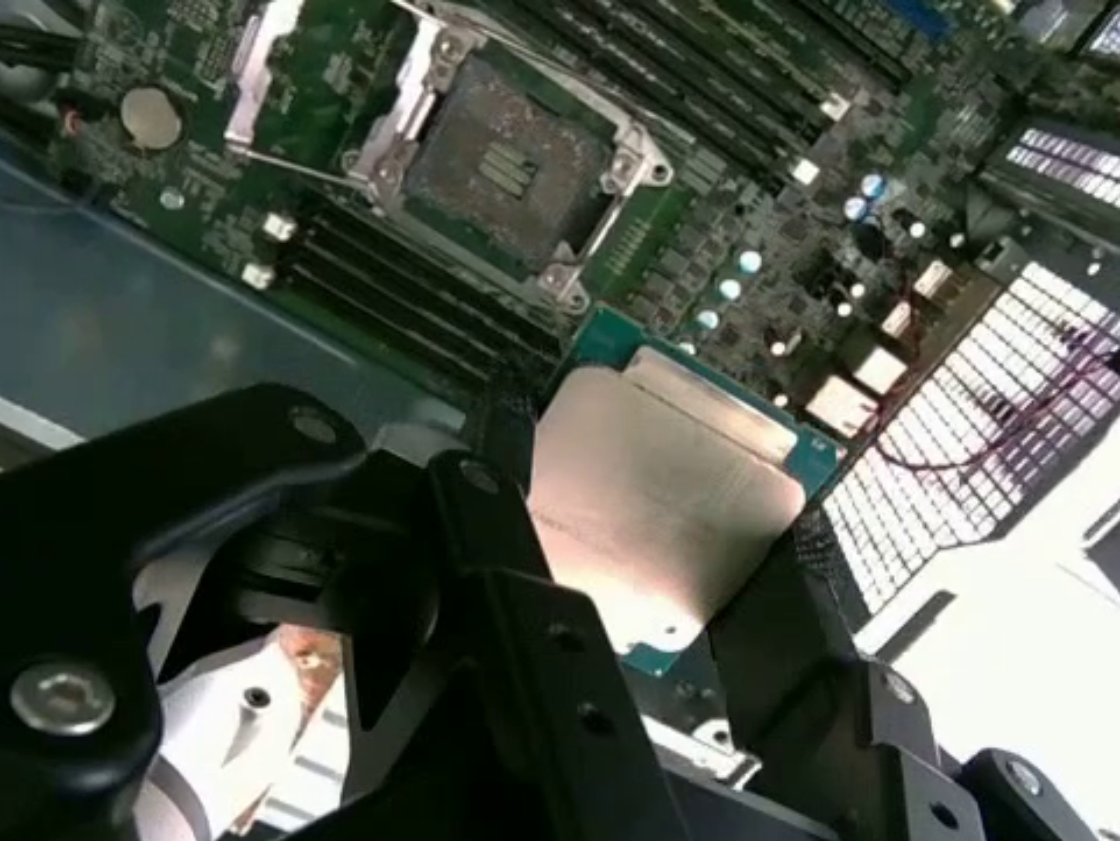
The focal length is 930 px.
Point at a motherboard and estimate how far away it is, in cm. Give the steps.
Location: (445, 180)
Edge pixels: (110, 202), (972, 202)
Size in the image = 972 − 110 = 862 px
True size ≈ 31.5 cm
Distance = focal length × true size / size in the image = 930 × 31.5 / 862 = 34.0 cm
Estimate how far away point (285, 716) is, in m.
0.460
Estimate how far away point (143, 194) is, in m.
0.335
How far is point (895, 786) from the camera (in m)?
0.094
